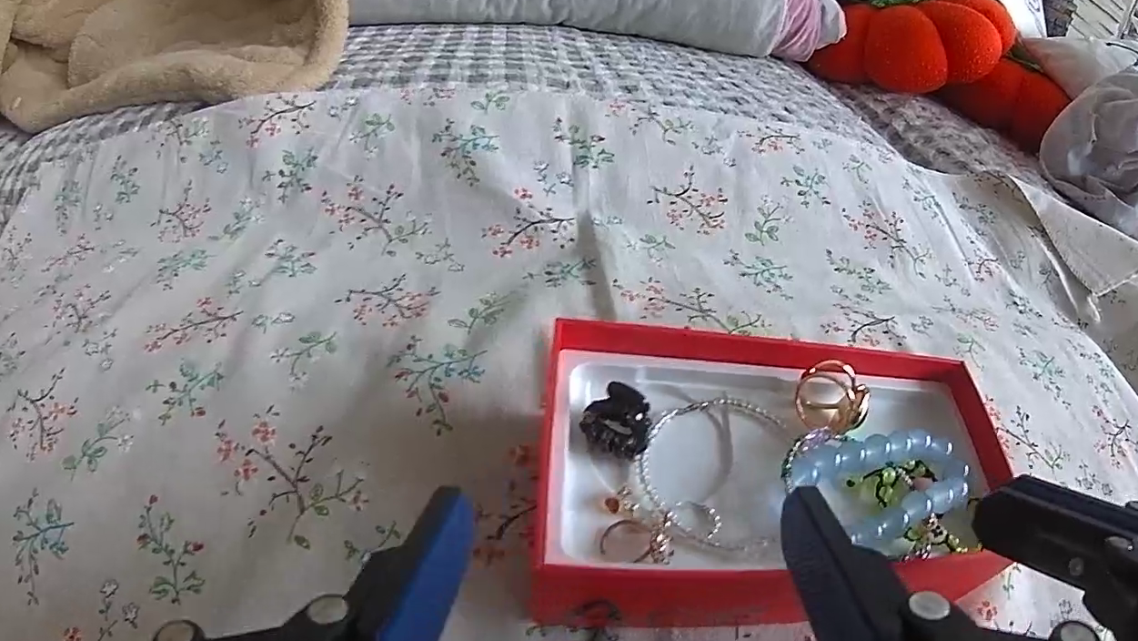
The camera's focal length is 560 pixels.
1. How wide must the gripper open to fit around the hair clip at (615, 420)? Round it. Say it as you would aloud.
two centimetres
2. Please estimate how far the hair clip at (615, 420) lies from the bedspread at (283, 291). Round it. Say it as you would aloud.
twenty-one centimetres
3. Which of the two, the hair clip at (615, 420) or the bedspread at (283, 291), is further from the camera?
the bedspread
